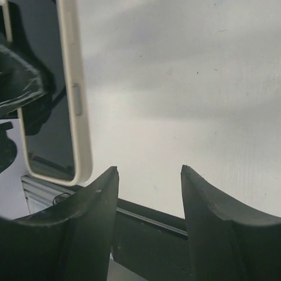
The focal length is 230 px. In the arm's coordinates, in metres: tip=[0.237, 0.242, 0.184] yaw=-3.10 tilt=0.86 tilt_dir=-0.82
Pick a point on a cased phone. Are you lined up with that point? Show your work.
Cased phone: at (73, 99)
Where the gripper would land, going straight down: (235, 128)
Gap right in the picture: about -0.030 m
Gap up in the picture: about 0.047 m
Picture right, in the arm's axes = (cos(yaw), sin(yaw)) = (cos(-3.10), sin(-3.10)) = (-0.999, -0.042)
Picture up, in the arm's axes = (-sin(yaw), cos(yaw)) = (0.042, -0.999)
Move = gap right * picture right + gap up * picture up = -0.030 * (-0.999, -0.042) + 0.047 * (0.042, -0.999) = (0.032, -0.046) m
Goal = tip + move = (0.237, 0.242) + (0.032, -0.046) = (0.269, 0.196) m
Length of the move = sqrt(0.032^2 + (-0.046)^2) = 0.056 m
Lined up (within 0.02 m)? 0.056 >= 0.02, so no
